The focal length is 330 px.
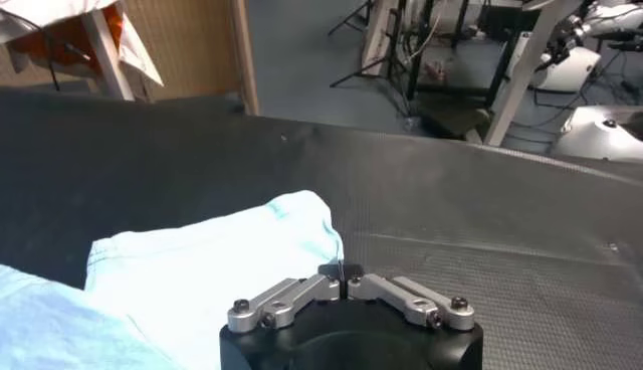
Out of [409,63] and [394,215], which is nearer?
[394,215]

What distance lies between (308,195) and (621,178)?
292 mm

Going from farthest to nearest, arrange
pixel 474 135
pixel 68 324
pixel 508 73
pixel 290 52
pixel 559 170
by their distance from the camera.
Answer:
pixel 290 52 → pixel 508 73 → pixel 474 135 → pixel 559 170 → pixel 68 324

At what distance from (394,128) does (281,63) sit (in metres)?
1.08

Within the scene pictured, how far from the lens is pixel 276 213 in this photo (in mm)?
261

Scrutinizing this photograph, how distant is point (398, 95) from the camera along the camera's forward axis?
211.4 centimetres

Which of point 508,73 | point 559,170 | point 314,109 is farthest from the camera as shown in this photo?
point 508,73

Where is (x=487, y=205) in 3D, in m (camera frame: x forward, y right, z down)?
(0.272, 0.136, 0.012)

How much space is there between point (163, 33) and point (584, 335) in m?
1.81

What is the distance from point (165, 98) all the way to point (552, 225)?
186.1 cm

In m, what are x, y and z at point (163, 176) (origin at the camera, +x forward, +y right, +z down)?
(0.287, -0.139, -0.012)

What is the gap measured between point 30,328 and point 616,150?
70.85 inches

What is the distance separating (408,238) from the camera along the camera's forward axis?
0.25 metres

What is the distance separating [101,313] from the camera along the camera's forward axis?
0.21 meters

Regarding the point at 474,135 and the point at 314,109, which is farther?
the point at 314,109

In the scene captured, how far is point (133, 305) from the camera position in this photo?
22.6 centimetres

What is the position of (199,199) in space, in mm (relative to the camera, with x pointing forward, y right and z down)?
(269, -101, 7)

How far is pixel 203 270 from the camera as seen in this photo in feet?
0.80

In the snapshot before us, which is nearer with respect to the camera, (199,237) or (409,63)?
(199,237)

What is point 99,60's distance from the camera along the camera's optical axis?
0.94 m

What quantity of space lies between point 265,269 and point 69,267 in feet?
0.42

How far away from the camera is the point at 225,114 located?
14.26 inches

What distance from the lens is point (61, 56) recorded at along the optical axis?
3.262 ft
